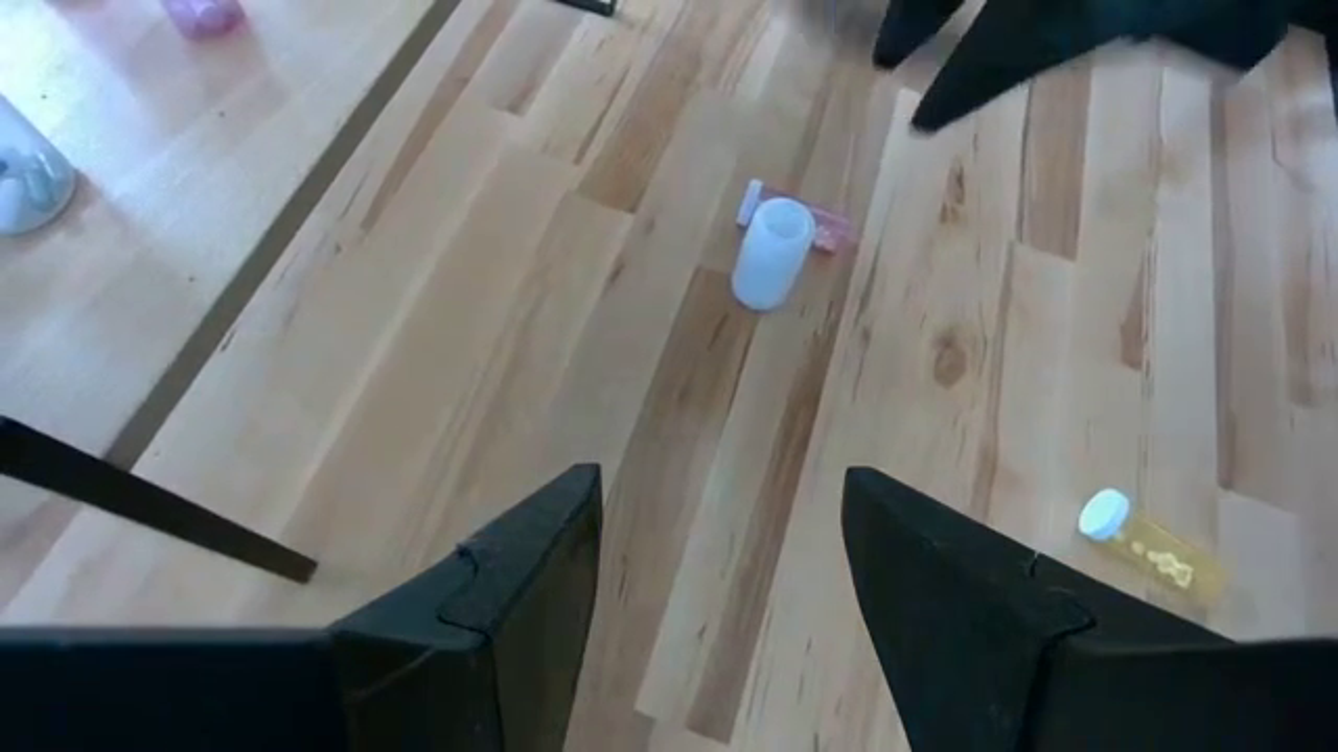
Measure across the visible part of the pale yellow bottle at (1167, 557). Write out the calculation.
Actual span ≈ 7.9 cm
Edge pixels: (1086, 503), (1220, 592)
Apparent span = √((1220 - 1086)² + (592 - 503)²) = 161 px
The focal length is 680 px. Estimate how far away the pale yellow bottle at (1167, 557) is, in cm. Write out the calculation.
Distance = focal length × actual span / apparent span = 680 × 7.9 / 161 = 33.4 cm
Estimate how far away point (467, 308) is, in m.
0.364
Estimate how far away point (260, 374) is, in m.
0.337
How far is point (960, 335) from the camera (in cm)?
38.7
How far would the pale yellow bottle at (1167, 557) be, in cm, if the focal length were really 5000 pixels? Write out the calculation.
Distance = focal length × actual span / apparent span = 5000 × 7.9 / 161 = 245.3 cm
